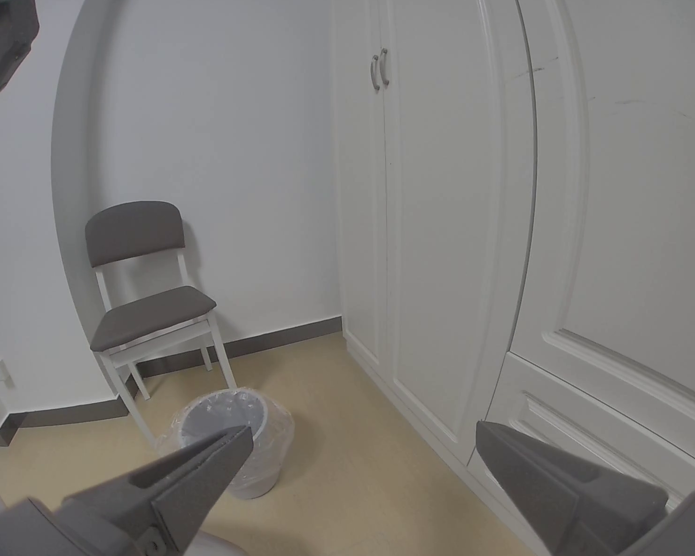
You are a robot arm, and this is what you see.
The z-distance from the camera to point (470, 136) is 36.6 centimeters.
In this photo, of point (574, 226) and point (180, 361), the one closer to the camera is point (574, 226).
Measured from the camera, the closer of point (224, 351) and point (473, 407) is point (473, 407).
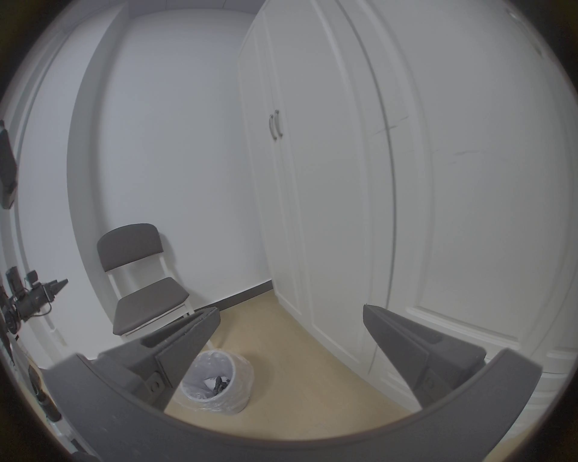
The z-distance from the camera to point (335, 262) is 47.0 centimeters.
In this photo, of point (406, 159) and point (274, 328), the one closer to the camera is point (406, 159).
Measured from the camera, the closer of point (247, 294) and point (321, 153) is point (321, 153).
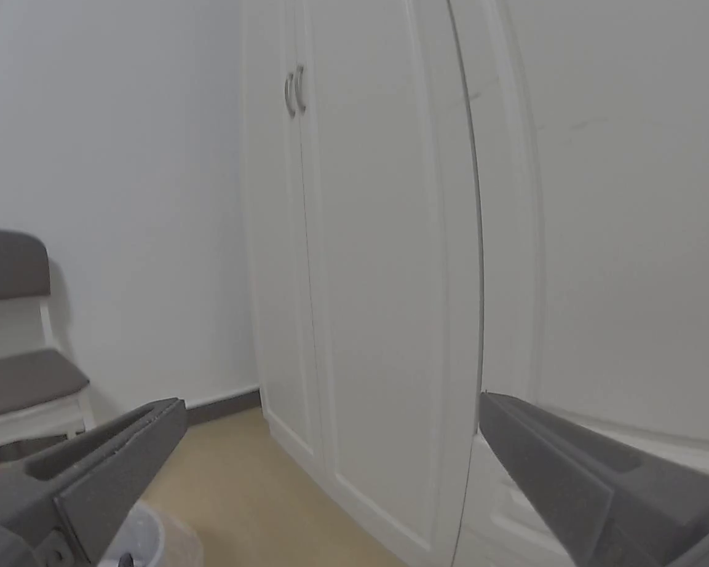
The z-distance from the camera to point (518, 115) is 29.8 centimeters.
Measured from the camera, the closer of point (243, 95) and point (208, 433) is point (243, 95).
